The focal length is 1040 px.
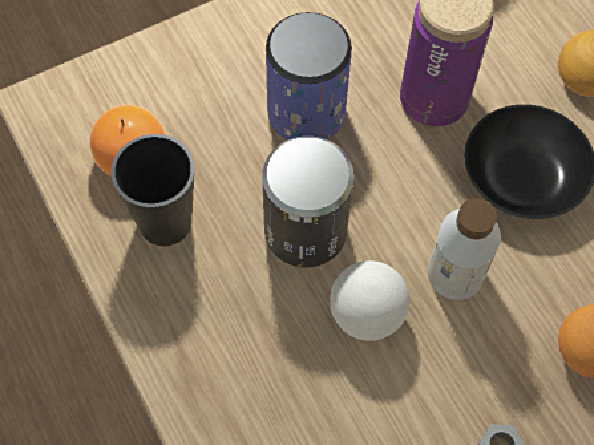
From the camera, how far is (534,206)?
93.9 cm

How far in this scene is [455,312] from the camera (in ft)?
2.954

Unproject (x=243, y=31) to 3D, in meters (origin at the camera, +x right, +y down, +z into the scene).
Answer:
(-0.052, -0.189, 1.028)

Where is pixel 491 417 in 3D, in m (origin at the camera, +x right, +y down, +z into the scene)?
(0.161, 0.162, 0.860)

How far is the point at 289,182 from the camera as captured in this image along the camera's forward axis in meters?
0.830

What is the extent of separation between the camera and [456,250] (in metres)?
0.830

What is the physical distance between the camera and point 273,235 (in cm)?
88.5

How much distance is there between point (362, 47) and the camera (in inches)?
40.19

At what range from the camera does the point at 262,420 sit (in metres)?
0.857

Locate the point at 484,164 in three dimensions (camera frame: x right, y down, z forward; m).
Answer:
(0.173, -0.054, 0.956)

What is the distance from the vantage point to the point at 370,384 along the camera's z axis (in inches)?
34.31

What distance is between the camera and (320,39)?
89.1 centimetres
